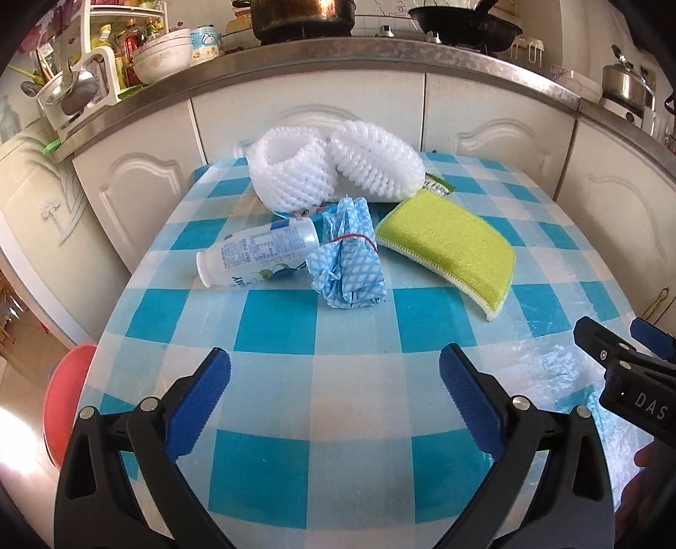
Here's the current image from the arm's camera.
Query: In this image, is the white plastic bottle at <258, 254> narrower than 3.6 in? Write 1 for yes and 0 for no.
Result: 1
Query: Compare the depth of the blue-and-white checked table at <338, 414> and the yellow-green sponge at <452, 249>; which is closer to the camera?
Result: blue-and-white checked table
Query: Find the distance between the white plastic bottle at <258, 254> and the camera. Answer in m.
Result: 0.18
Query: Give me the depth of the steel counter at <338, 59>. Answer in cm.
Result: 29
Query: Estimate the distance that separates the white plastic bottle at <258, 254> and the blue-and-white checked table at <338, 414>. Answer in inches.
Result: 5
